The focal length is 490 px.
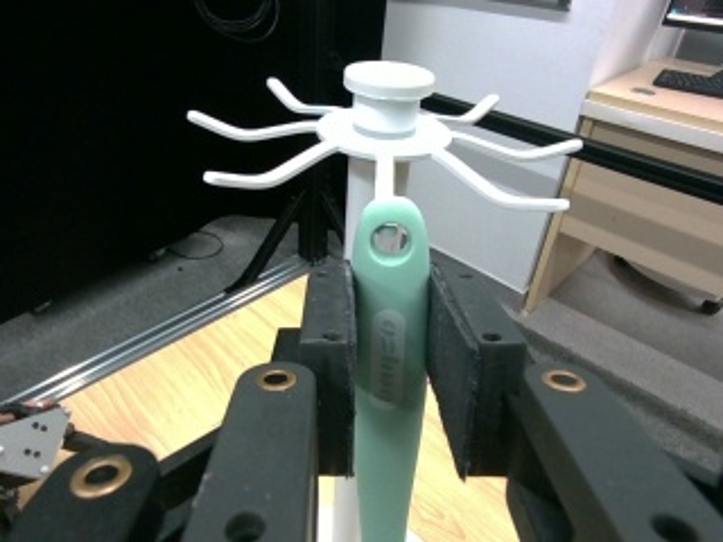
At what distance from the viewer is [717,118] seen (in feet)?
3.633

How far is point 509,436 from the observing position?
0.077m

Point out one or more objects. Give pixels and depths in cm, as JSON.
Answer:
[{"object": "spatula", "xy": [389, 364], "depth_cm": 11.2}]

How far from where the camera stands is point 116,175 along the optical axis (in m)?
1.449

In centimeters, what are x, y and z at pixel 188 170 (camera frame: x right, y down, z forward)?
(-58.7, -34.1, 164.6)

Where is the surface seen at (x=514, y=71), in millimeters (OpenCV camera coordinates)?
(410, -540, 1332)

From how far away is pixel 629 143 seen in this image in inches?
48.39

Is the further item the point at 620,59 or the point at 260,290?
the point at 260,290

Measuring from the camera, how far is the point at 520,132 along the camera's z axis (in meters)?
1.073

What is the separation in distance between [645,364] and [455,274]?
1.634 meters

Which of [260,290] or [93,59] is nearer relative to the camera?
[93,59]

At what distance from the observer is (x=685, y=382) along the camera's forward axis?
1.430 m

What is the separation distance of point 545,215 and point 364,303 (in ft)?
4.823

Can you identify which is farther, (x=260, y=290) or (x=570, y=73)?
(x=260, y=290)

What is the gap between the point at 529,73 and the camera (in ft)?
4.288

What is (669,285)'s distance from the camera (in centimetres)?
169.5

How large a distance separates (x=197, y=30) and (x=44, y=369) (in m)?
1.077

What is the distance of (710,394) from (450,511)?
1292 millimetres
